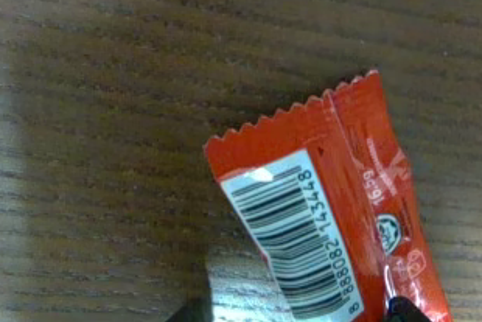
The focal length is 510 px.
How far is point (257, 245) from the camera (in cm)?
9.3
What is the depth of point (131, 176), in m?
0.087
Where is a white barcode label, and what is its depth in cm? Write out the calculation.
Pixel: (277, 198)
Endpoints: (269, 260), (338, 229)
Size in pixels = √((338 - 269)² + (260 - 229)²) = 76 px
Actual size ≈ 1.3 cm
Distance from the camera = focal length × actual size / size in pixels = 510 × 1.3 / 76 = 8.7 cm
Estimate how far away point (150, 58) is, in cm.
8.3
